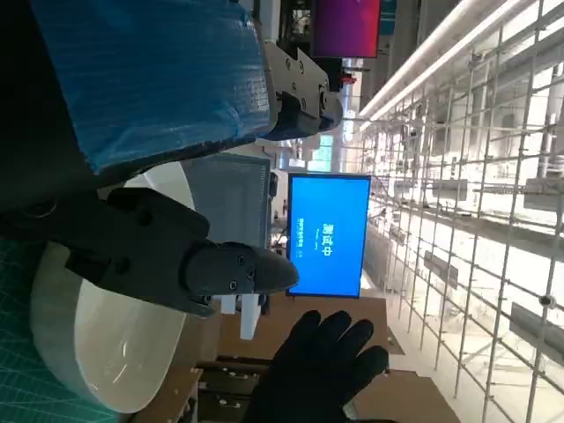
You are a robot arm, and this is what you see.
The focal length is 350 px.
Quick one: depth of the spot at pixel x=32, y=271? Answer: 23.1 centimeters
